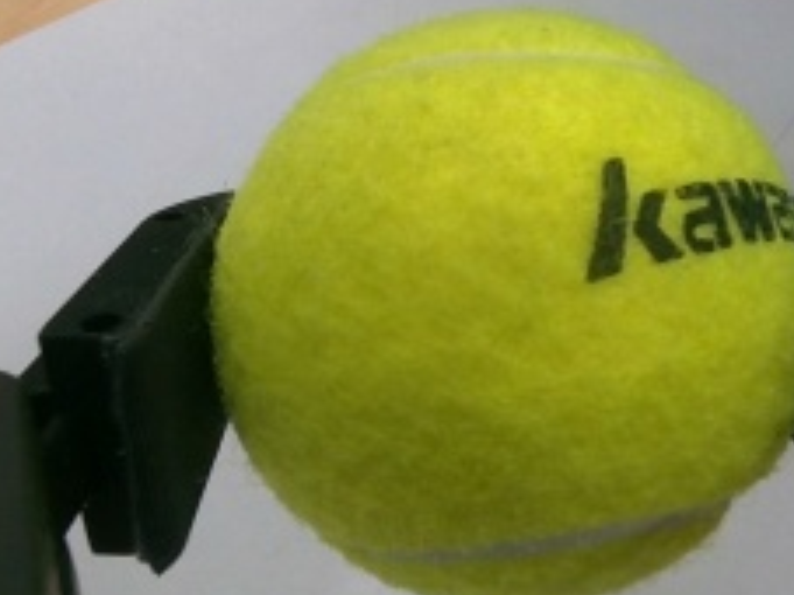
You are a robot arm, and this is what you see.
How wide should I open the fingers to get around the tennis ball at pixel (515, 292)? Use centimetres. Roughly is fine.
About 6 centimetres
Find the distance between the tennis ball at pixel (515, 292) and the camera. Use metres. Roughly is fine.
About 0.07 metres
